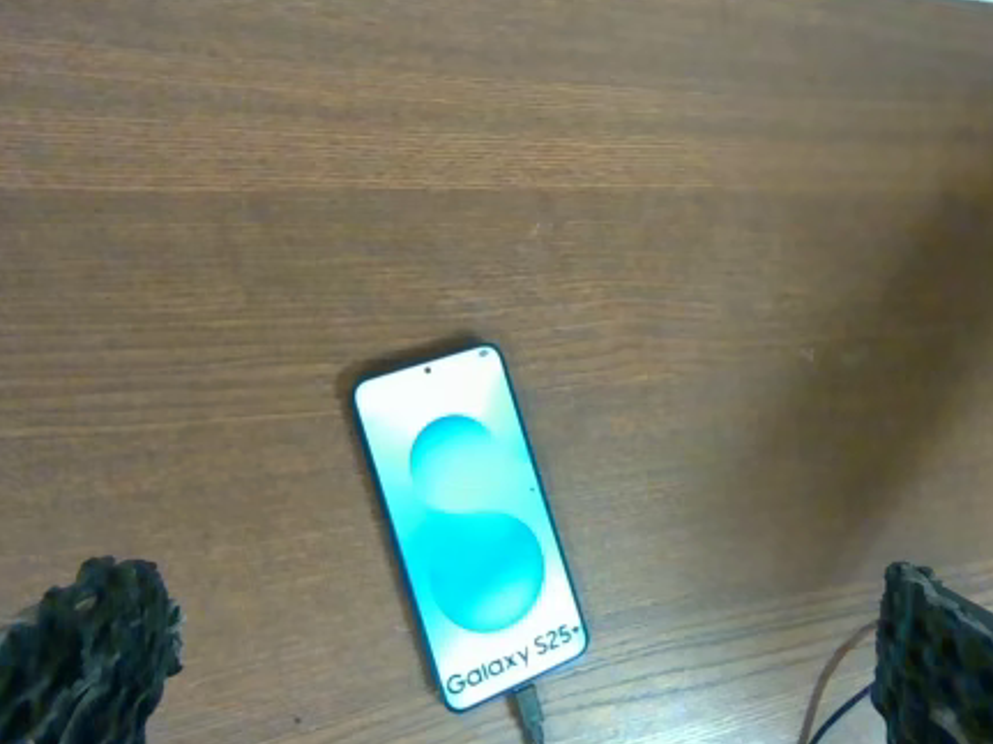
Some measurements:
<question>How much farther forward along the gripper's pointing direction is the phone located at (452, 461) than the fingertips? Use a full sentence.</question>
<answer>The remaining forward travel before the fingers are even with the phone is 21.9 cm.</answer>
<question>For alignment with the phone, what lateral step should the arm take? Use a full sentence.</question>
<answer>The left/right gap between the gripper fingers and the phone measures 4.0 cm to the left.</answer>
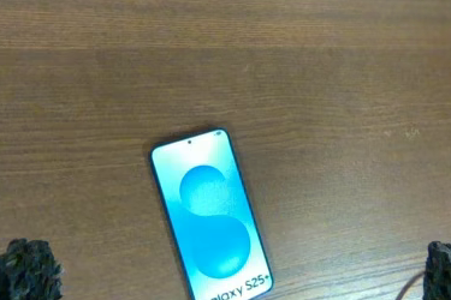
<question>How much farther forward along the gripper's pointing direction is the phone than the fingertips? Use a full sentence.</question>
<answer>The remaining forward travel before the fingers are even with the phone is 21.5 cm.</answer>
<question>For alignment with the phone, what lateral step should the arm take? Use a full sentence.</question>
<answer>The left/right gap between the gripper fingers and the phone measures 3.8 cm to the left.</answer>
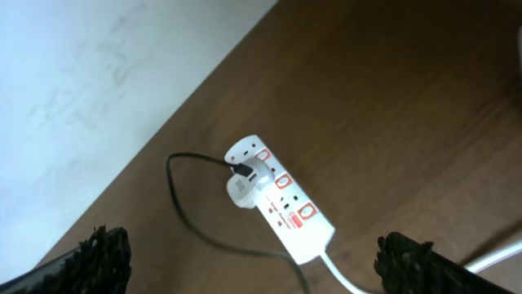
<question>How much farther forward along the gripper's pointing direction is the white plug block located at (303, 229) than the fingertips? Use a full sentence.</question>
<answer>The remaining forward travel before the fingers are even with the white plug block located at (303, 229) is 19.7 cm.</answer>
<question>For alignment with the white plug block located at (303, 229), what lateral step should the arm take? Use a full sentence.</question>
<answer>The left/right gap between the gripper fingers and the white plug block located at (303, 229) measures 5.7 cm to the right.</answer>
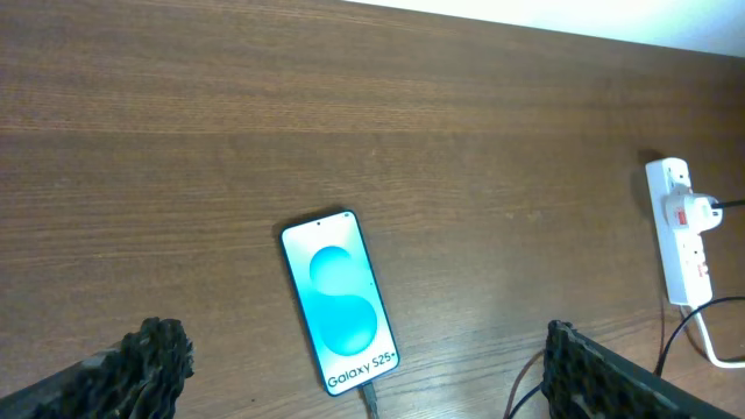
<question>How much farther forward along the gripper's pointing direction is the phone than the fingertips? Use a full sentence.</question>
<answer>The remaining forward travel before the fingers are even with the phone is 19.6 cm.</answer>
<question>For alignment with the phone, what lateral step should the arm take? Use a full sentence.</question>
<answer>The left/right gap between the gripper fingers and the phone measures 2.4 cm to the left.</answer>
